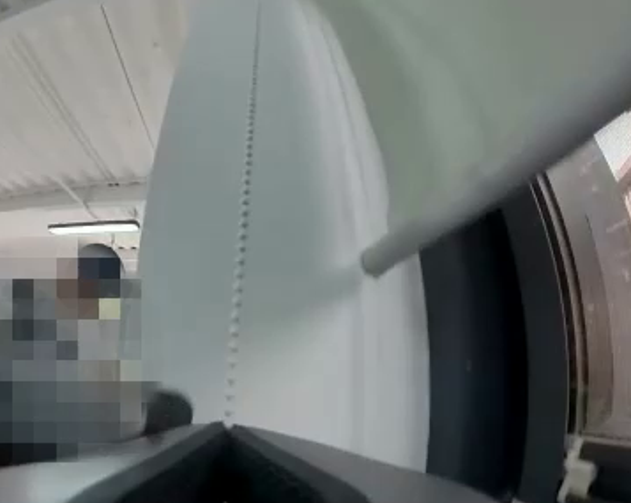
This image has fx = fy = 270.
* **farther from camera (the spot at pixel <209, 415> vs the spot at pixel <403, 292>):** The spot at pixel <403, 292>.
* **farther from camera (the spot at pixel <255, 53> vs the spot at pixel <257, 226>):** The spot at pixel <255, 53>.
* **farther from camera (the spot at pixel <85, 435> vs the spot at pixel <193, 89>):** The spot at pixel <193, 89>.
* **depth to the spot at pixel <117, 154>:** 203.9 cm.
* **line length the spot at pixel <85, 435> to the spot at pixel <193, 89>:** 31.0 cm.
